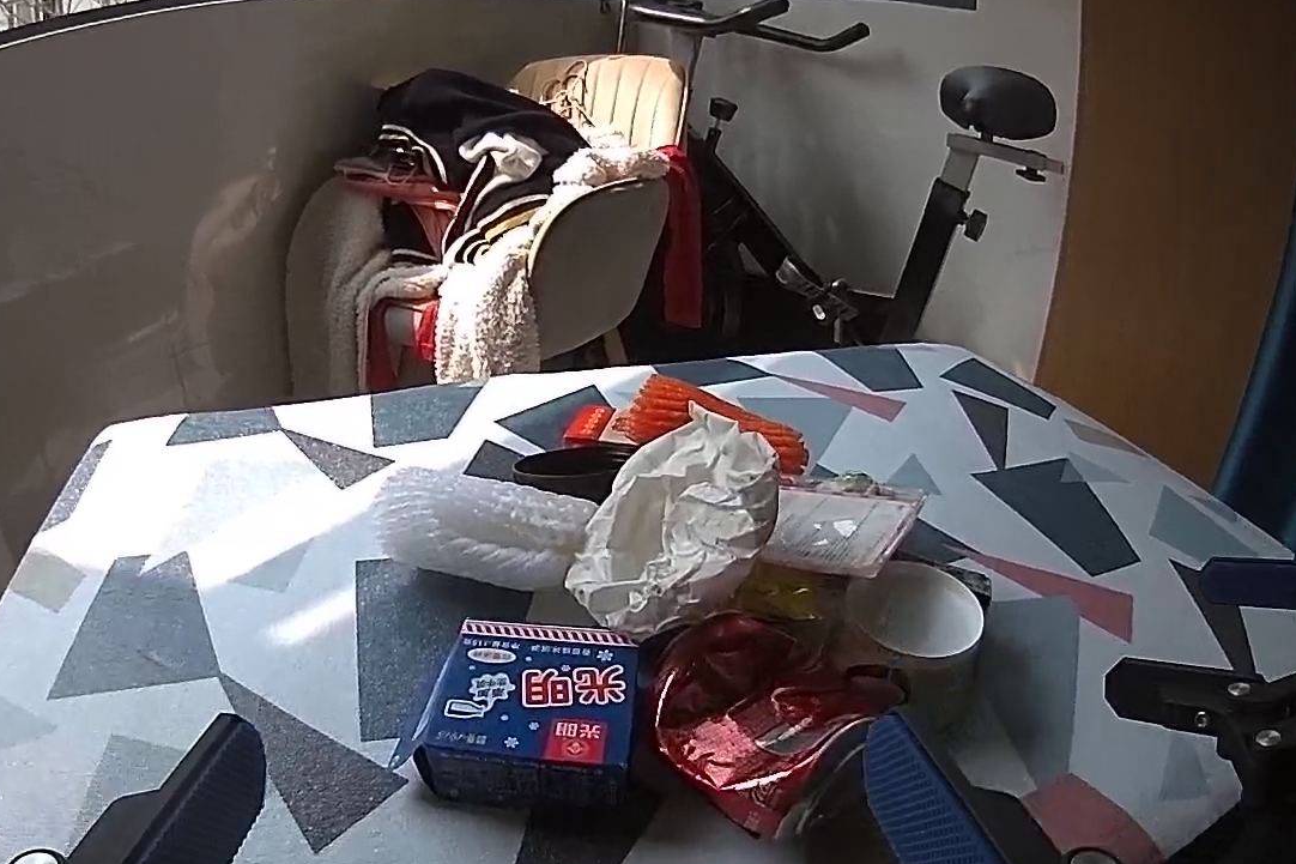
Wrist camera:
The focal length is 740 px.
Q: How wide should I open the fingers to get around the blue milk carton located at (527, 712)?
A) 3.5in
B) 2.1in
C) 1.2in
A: A
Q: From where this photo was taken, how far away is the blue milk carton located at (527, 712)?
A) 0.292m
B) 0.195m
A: A
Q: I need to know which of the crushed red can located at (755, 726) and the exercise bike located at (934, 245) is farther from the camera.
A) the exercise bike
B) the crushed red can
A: A
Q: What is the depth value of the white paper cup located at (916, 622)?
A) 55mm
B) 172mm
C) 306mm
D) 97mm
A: C
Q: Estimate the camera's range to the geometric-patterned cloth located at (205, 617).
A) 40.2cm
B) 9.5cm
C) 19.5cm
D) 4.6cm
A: A
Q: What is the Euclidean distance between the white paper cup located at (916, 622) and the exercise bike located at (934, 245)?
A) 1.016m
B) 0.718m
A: A
